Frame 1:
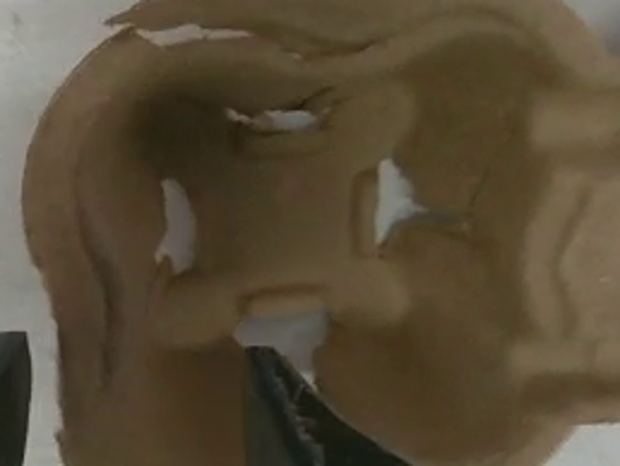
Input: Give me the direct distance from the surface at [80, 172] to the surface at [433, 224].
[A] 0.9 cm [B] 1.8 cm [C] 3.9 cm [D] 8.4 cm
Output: [D] 8.4 cm
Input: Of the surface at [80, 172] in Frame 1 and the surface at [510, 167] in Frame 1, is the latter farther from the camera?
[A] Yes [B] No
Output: [A] Yes
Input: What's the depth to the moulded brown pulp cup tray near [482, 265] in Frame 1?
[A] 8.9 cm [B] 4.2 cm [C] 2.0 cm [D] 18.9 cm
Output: [D] 18.9 cm
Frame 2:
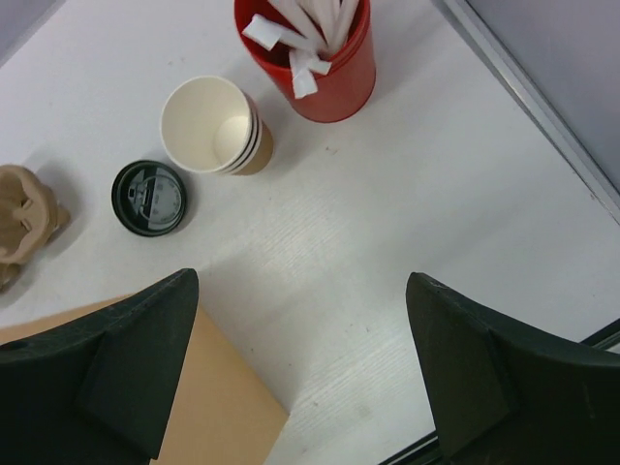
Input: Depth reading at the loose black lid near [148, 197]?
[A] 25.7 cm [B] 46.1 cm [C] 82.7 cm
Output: [B] 46.1 cm
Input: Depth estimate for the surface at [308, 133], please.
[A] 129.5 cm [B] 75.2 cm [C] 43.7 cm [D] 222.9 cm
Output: [C] 43.7 cm
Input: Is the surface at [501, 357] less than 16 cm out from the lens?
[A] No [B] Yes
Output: [B] Yes
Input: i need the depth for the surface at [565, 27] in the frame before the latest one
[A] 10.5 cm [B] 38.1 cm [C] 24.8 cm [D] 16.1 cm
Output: [D] 16.1 cm
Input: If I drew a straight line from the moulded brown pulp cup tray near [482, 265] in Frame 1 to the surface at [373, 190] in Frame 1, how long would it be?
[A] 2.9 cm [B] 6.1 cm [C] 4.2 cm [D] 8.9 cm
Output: [A] 2.9 cm
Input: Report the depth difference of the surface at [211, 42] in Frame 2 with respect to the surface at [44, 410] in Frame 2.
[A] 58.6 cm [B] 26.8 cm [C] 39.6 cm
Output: [C] 39.6 cm
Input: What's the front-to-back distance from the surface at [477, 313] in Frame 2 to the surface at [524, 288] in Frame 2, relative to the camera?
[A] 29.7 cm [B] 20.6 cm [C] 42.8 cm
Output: [A] 29.7 cm
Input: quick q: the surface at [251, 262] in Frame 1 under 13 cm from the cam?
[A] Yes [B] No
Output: [B] No
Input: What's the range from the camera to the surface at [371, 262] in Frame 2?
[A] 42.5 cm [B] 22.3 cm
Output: [A] 42.5 cm
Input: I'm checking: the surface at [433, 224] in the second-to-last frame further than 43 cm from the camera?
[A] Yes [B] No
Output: [B] No
